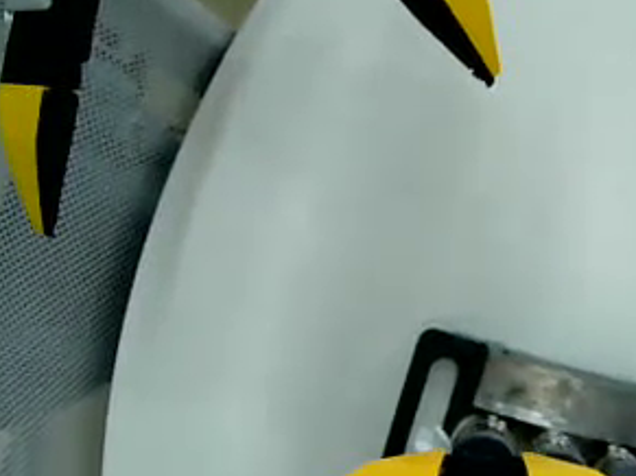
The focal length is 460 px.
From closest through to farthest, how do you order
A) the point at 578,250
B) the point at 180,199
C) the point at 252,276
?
the point at 578,250 < the point at 252,276 < the point at 180,199

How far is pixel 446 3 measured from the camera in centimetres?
11.9

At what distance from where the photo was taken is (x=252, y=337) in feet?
0.72

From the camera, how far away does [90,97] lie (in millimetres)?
247

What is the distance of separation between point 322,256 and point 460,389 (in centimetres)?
8.6

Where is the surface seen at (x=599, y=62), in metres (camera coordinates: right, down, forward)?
(0.137, -0.092, 0.192)

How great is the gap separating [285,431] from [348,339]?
0.05 m

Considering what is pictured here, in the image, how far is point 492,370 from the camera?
139 millimetres

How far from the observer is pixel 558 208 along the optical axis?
183 millimetres

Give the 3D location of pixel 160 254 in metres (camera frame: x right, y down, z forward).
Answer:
(-0.090, 0.009, 0.253)

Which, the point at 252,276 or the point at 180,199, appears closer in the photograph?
the point at 252,276

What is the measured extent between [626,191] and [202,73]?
25.5 centimetres

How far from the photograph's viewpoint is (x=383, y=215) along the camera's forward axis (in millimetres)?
211

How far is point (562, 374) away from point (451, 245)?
0.08 meters

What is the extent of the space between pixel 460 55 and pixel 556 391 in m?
0.11

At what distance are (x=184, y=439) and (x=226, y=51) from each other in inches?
9.04

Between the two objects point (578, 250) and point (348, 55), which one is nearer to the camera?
point (578, 250)

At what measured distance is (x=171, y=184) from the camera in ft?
0.86

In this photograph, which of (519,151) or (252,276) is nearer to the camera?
(519,151)

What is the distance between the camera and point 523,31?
21.0 cm

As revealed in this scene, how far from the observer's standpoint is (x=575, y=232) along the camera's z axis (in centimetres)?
17.8

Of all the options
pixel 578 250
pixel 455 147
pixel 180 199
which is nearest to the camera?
pixel 578 250

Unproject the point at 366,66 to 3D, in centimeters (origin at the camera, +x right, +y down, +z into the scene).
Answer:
(2.2, -9.0, 23.5)
